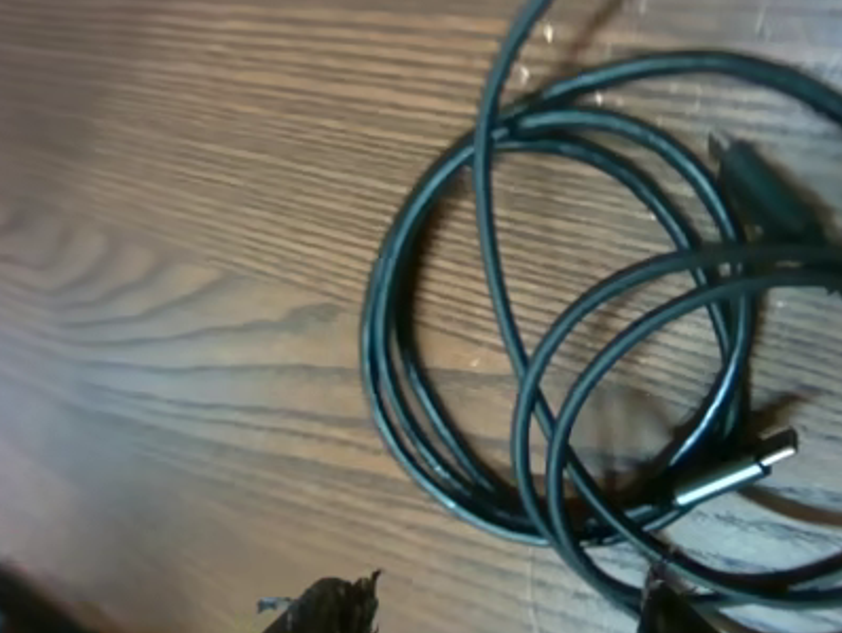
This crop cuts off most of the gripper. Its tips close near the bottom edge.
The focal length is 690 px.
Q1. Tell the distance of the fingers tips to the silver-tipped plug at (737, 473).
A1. The distance separating the silver-tipped plug at (737, 473) from the fingertips is 75 millimetres.

